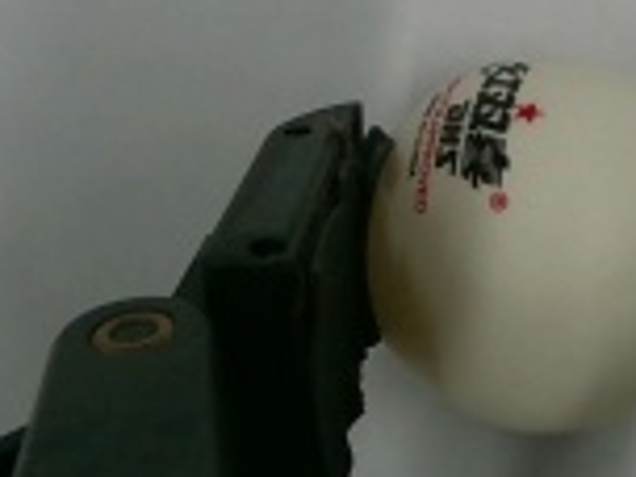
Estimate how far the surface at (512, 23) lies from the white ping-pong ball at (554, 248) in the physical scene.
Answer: 5.2 cm.
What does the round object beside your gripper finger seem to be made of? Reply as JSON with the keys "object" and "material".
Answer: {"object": "ball", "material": "plastic"}
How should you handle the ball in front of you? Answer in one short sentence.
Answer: Grip it gently so that it doesn't get dented or roll away.
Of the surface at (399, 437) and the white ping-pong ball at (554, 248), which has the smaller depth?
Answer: The white ping-pong ball at (554, 248).
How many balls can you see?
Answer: Just one ball.
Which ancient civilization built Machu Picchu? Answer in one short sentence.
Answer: Machu Picchu was built by the Inca.
